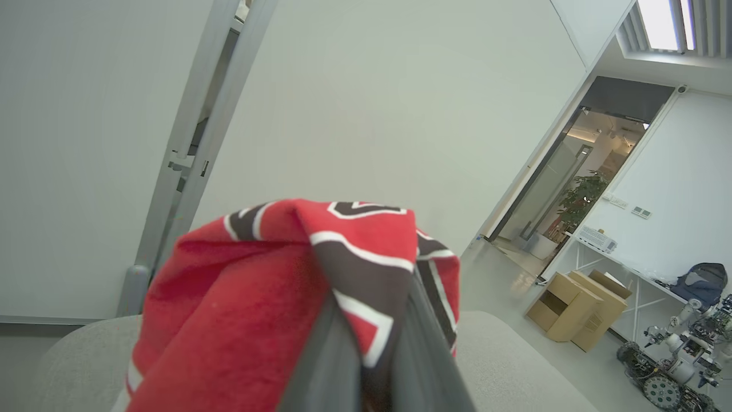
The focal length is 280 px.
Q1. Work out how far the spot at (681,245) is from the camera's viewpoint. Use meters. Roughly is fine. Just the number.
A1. 2.54

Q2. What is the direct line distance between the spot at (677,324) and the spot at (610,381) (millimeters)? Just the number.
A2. 951

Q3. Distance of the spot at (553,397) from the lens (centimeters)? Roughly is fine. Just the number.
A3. 64

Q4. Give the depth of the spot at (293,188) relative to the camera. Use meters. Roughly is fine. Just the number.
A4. 0.67

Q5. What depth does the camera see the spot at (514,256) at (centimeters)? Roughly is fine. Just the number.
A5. 410

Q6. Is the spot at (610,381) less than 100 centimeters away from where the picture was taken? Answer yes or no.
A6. No.

